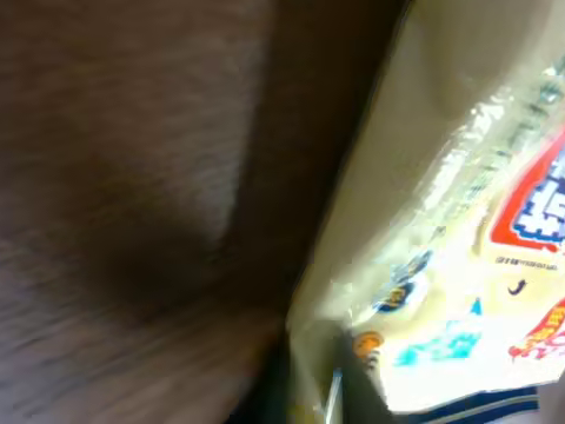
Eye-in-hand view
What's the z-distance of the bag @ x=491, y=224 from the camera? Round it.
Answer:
9 cm
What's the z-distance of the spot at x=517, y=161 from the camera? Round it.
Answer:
8 cm
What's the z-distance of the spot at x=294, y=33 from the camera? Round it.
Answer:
7 cm
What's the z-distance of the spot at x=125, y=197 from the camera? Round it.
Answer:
7 cm
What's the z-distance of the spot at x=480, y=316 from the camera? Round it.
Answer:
10 cm
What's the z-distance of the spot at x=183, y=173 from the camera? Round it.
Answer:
8 cm
